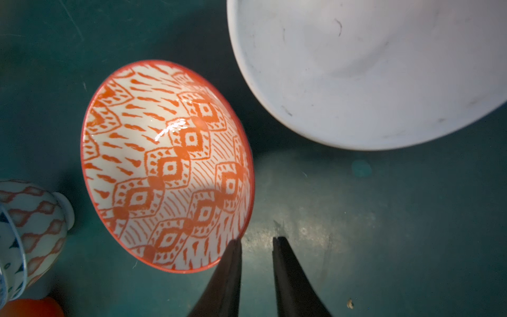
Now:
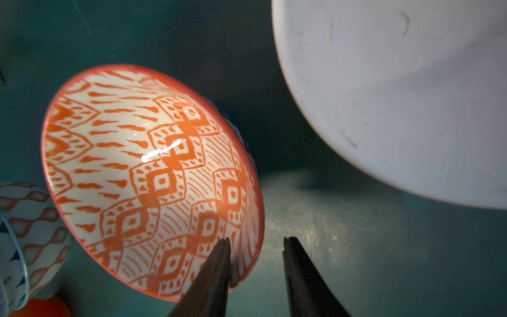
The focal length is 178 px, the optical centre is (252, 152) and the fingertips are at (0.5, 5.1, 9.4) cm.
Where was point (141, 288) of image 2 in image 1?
[138, 255]
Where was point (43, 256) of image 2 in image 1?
[40, 245]
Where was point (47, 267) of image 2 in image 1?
[44, 256]
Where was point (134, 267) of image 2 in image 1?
[135, 237]
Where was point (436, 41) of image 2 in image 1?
[363, 41]
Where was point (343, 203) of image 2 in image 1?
[306, 177]
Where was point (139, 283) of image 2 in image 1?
[137, 251]
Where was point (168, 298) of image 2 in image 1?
[161, 267]
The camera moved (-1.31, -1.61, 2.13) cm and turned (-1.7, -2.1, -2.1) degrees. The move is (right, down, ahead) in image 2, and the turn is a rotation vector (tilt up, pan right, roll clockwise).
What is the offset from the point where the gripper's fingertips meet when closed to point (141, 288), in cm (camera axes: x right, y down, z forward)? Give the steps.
Same point in image 1: (138, 255)
Lens distortion: small
Without the rotation = (138, 255) rotated by (1.7, 2.1, 2.1) degrees = (145, 242)
Disparity in y = 242 − 288 = -46 px
Pixels from centre = 242 − 152 = 90 px
Depth = (focal length × move down − pixels from centre × move ahead) ÷ disparity = (178 × (-1.61) − 90 × 2.13) ÷ (-46) = (-286.58 − 191.7) ÷ (-46) = -478.28 ÷ (-46) = 10.4 cm
Right of the camera ≈ -6.5 cm
Down from the camera ≈ 7.4 cm
From the fingertips = (right, down, depth) − fingertips = (-6.5, 7.4, 10.4) − (0.5, 5.1, 9.4) = (-7.0, 2.3, 1.0) cm
Is that point where the fingertips would close? no
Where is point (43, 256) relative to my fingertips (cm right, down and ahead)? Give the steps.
Same point in image 1: (40, 245)
Lens distortion: small
Without the rotation = (40, 245) rotated by (1.7, 2.1, 2.1) degrees = (55, 227)
Disparity in y = 227 − 256 = -29 px
Pixels from centre = 227 − 152 = 75 px
Depth = (focal length × move down − pixels from centre × move ahead) ÷ disparity = (178 × (-1.61) − 75 × 2.13) ÷ (-29) = (-286.58 − 159.75) ÷ (-29) = -446.33 ÷ (-29) = 15.4 cm
Right of the camera ≈ -18.1 cm
Down from the camera ≈ 8.4 cm
From the fingertips = (right, down, depth) − fingertips = (-18.1, 8.4, 15.4) − (0.5, 5.1, 9.4) = (-18.6, 3.3, 6.0) cm
Is that point where the fingertips would close? no
